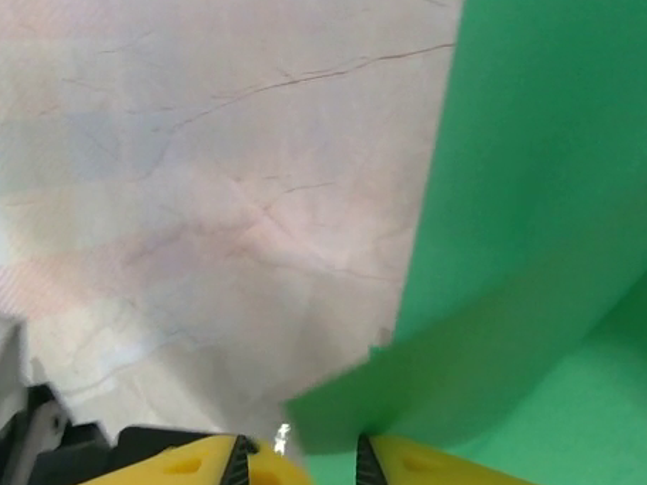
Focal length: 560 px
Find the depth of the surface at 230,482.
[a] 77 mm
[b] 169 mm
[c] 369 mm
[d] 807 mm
[a]
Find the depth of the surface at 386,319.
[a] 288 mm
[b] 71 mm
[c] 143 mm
[c]
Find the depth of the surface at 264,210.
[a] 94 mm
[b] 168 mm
[b]
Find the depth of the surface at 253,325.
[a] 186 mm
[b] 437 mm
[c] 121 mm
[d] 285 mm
[a]
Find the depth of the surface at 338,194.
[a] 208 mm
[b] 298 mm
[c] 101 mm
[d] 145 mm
[d]
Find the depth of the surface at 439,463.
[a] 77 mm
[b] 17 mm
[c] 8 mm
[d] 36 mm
[a]
